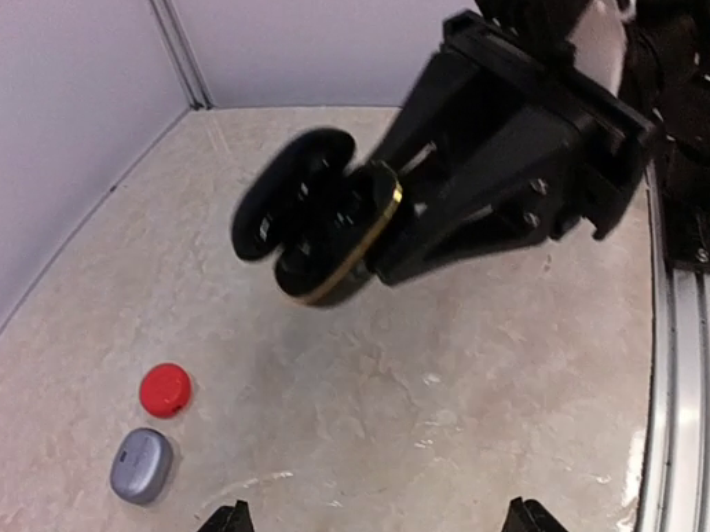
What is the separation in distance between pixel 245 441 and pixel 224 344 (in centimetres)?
10.2

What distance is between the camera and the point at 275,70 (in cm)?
76.2

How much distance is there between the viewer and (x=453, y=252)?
172 mm

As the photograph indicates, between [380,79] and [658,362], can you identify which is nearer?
[658,362]

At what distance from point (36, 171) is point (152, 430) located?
0.450 metres

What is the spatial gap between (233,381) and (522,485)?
245 millimetres

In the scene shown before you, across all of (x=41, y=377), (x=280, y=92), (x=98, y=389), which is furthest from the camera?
(x=280, y=92)

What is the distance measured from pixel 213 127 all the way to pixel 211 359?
0.437 metres

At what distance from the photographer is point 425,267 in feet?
0.549

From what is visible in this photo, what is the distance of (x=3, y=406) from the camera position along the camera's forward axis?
16.98 inches

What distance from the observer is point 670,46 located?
18.7 centimetres

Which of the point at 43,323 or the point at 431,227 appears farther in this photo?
the point at 43,323

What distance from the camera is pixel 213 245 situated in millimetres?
522

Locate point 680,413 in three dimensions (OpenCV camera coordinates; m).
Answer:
(0.237, 0.105, 0.287)

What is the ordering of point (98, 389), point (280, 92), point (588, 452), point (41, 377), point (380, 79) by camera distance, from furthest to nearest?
point (280, 92)
point (380, 79)
point (41, 377)
point (98, 389)
point (588, 452)

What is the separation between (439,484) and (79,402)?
34.8 cm

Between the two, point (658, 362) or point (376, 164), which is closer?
point (376, 164)

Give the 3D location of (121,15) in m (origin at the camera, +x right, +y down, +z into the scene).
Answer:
(-0.377, -0.405, 0.652)

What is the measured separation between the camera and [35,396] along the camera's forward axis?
1.412 feet

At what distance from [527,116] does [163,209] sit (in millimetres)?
548

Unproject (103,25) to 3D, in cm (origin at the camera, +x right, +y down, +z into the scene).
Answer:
(-39.2, -37.7, 62.7)

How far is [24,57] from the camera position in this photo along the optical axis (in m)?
0.516

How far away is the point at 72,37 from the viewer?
580mm
